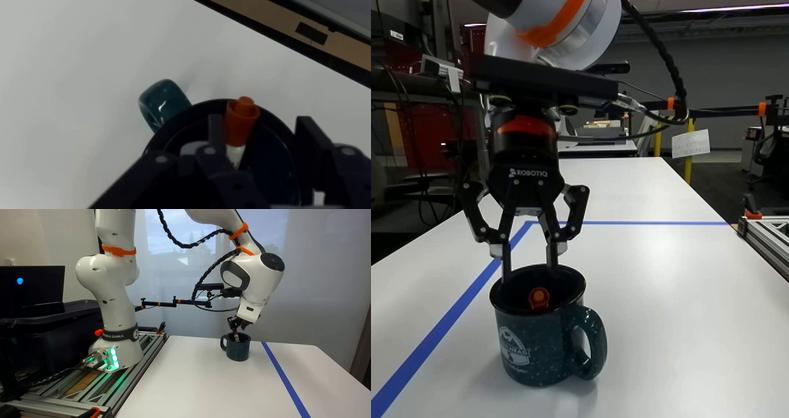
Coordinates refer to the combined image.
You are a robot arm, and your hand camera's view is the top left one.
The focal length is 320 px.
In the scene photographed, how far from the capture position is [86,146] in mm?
266

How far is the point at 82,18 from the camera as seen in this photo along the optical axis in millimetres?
292

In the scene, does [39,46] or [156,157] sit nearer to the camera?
[156,157]

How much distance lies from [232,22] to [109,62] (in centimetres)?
12.2

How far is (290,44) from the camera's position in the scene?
1147 mm

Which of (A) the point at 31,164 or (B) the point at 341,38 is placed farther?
(B) the point at 341,38

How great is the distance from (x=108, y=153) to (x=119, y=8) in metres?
0.132

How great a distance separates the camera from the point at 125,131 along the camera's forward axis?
27.2 centimetres

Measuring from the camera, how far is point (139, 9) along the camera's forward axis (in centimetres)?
30.0

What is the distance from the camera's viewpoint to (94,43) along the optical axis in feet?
0.942

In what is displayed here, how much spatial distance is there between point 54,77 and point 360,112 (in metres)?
0.281

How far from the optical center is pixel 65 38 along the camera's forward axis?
0.937 ft

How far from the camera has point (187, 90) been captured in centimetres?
28.7

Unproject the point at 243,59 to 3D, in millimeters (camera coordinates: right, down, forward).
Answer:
(55, -42, 300)

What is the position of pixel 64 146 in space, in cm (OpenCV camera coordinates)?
(-9.7, 3.4, 26.4)

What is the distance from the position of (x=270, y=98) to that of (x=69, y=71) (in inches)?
7.10

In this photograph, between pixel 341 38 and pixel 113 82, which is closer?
pixel 113 82
